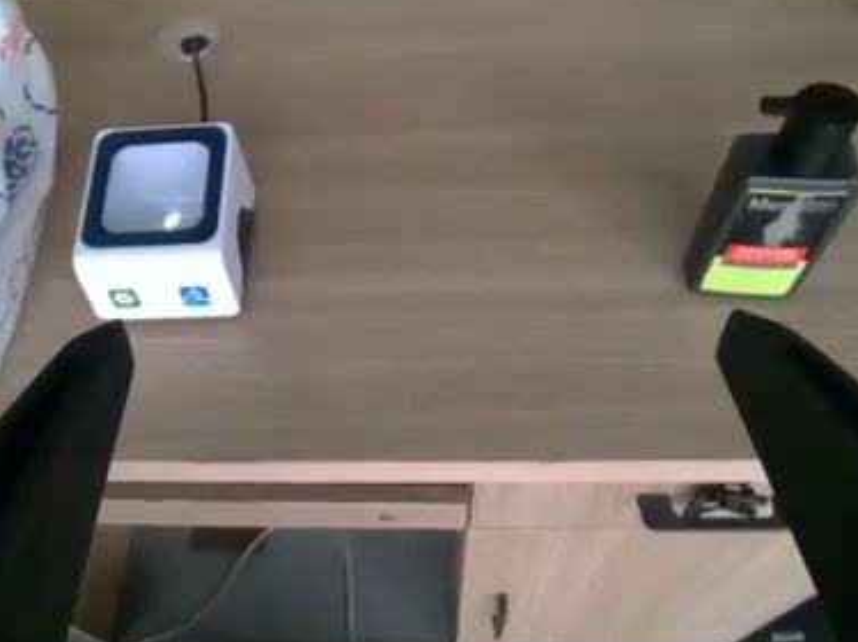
* **the bottle physical width:** 6.9 centimetres.
* **the bottle maximum length:** 12.9 centimetres.
* **sensor-to-scanner distance:** 45.3 centimetres.
